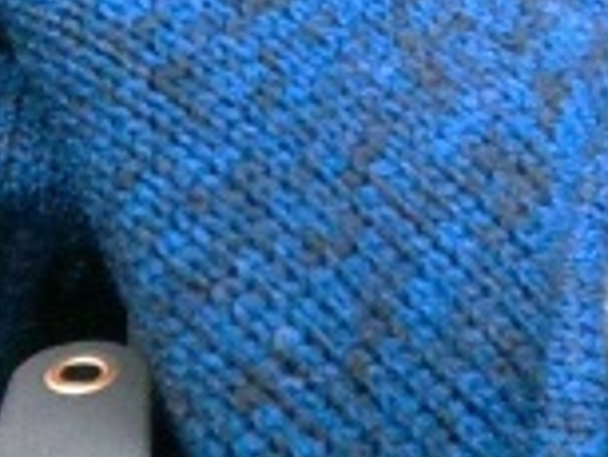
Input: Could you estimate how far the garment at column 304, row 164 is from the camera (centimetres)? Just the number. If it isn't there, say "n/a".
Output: 6.8
